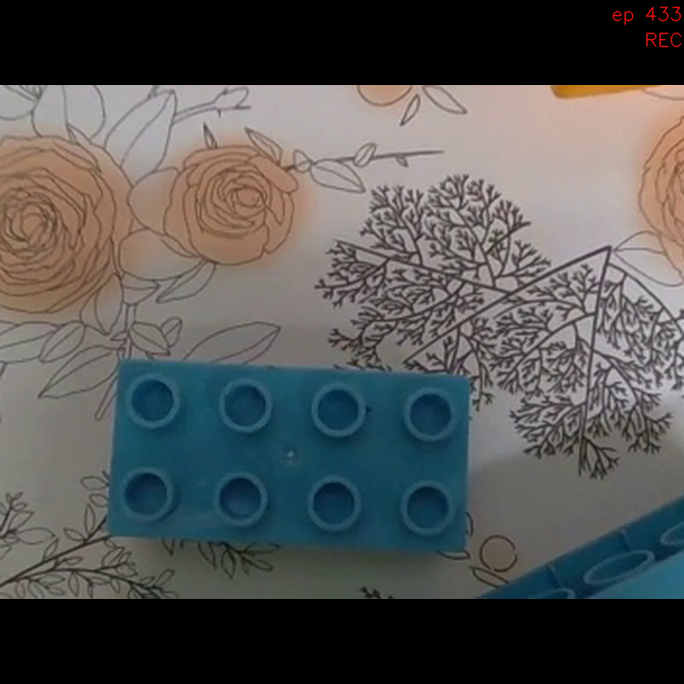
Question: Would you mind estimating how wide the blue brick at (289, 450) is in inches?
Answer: I'd put it at 1.2 inches.

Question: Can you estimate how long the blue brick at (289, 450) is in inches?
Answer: Looks like 2.5 inches.

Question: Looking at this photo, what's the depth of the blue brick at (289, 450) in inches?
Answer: About 5.2 inches from the camera.

